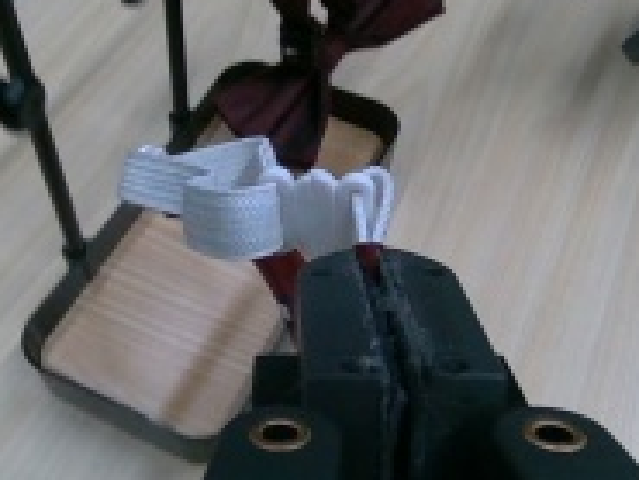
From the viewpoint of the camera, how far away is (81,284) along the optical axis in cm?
33.5

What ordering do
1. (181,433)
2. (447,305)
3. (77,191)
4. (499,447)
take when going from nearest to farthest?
(499,447)
(447,305)
(181,433)
(77,191)

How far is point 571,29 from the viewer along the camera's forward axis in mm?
480

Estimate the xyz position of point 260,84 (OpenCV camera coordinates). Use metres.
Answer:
(-0.029, -0.075, 0.364)

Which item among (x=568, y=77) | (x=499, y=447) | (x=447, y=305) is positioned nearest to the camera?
(x=499, y=447)

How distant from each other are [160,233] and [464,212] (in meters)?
0.15

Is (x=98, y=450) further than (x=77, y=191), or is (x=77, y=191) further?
(x=77, y=191)

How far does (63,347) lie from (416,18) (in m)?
0.22

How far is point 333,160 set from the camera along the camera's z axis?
0.39 metres

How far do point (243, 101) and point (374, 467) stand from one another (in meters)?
0.30

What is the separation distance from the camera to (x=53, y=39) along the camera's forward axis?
453 millimetres

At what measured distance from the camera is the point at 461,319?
90mm

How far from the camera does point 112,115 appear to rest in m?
0.42

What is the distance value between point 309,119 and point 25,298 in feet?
0.52

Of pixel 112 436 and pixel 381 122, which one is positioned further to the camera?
pixel 381 122

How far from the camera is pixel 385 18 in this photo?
365 millimetres

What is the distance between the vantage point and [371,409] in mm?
78

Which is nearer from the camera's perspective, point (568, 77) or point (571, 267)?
point (571, 267)

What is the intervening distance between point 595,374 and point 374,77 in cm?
21.2

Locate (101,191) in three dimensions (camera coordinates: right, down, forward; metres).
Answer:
(-0.113, -0.025, 0.386)

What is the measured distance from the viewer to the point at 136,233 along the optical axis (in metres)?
0.36

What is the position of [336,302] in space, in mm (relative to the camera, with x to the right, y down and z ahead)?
(2, 8, 95)

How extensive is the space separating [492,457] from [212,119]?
0.35 m
